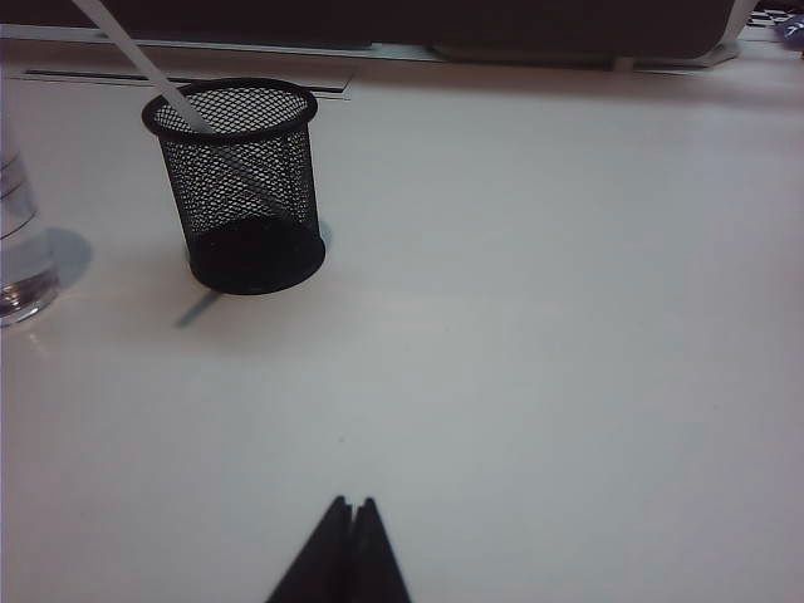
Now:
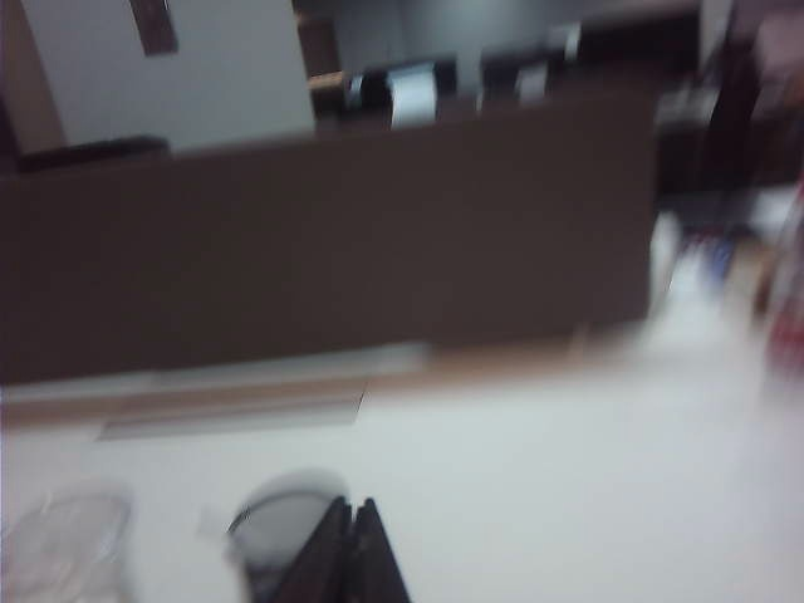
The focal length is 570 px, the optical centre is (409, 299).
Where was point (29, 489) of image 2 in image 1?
out of view
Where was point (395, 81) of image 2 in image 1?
out of view
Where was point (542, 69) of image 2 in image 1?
out of view
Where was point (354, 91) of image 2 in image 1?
out of view
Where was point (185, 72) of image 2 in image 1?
out of view
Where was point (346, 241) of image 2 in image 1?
out of view
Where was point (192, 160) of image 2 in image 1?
out of view
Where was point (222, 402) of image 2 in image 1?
[173, 71]
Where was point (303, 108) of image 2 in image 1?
out of view
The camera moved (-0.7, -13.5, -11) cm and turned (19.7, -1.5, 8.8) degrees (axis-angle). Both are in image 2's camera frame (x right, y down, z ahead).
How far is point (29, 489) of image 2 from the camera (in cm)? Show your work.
Same point in image 1: out of view, so can't triangulate
Depth by eye ≈ 69.3 cm
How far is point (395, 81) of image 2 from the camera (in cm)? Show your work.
Same point in image 1: out of view, so can't triangulate
Depth by eye ≈ 288.6 cm
